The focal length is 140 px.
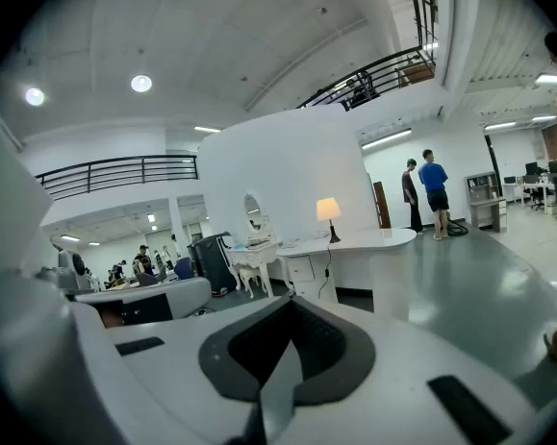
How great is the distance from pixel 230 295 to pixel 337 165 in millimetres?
2525

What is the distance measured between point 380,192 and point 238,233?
2.784 meters

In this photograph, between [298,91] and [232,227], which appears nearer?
[232,227]

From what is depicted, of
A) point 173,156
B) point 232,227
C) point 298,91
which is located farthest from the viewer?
point 298,91

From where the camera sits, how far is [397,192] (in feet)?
9.459

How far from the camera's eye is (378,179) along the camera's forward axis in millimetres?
3146

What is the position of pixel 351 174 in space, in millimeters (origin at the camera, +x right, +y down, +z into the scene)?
(693, -466, 1258)

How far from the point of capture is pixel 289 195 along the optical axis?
1821mm

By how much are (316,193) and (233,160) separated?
1826 mm

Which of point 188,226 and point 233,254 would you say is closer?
point 233,254

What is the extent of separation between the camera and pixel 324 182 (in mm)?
1457

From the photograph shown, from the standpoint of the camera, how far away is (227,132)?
8.448 feet

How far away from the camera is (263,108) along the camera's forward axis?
17.057 feet

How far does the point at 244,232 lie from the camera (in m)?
2.671

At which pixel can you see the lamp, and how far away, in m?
(327,211), 1.083 m

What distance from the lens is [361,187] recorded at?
122.2 cm

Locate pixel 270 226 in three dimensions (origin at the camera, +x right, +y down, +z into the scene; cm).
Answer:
(-11.6, 5.7, 217.6)

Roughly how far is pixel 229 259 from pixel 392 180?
13.307ft
